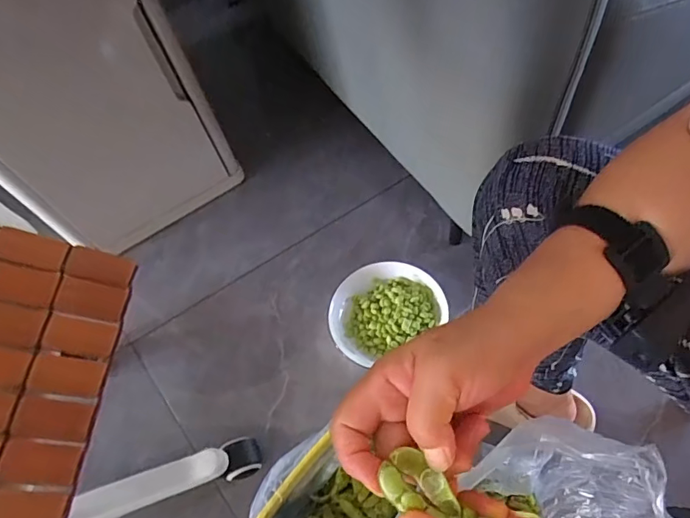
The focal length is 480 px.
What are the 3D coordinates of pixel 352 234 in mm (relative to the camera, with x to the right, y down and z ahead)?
(20, -37, 877)

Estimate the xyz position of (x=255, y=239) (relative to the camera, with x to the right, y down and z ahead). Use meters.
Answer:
(-0.149, -0.027, 0.904)

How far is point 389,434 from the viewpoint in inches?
9.53

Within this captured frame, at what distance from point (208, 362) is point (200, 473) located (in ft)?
0.65

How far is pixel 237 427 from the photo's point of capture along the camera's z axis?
0.72 metres

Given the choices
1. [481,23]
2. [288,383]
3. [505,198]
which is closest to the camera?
[505,198]

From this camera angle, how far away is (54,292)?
37.2 cm

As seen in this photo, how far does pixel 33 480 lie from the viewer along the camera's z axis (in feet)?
1.04

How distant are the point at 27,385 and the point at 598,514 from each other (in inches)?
21.46

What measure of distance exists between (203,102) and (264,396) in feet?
1.50

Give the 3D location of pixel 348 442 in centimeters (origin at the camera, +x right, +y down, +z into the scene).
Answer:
(0.2, 9.5, 23.9)

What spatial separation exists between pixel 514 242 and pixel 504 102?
0.885 ft

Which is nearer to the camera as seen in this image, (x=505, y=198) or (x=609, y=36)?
(x=505, y=198)

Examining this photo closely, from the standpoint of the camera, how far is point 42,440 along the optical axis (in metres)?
0.33

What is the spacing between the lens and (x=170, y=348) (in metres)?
0.79

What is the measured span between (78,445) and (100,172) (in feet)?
4.14

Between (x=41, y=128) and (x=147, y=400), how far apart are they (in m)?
0.85

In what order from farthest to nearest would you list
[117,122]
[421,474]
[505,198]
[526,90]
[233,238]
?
[117,122]
[233,238]
[526,90]
[505,198]
[421,474]

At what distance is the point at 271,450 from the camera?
0.70m

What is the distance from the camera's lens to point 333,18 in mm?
708

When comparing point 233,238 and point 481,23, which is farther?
point 233,238

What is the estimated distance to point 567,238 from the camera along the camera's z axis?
10.96 inches

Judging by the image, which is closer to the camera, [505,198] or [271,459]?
[505,198]
